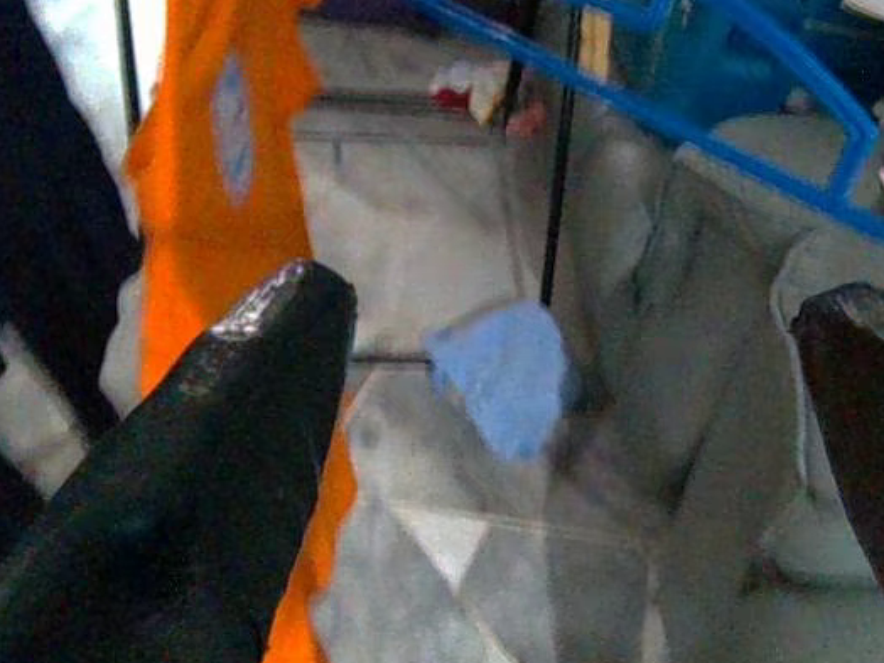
Before I do anything, I need to know how wide the blue cloth located at column 506, row 363 is. Report lengths in cm. Roughly is fine. Digits only.
17
Compute the depth of the blue cloth located at column 506, row 363 in camera coordinates. Report lengths in cm. Roughly is fine. Digits only.
103
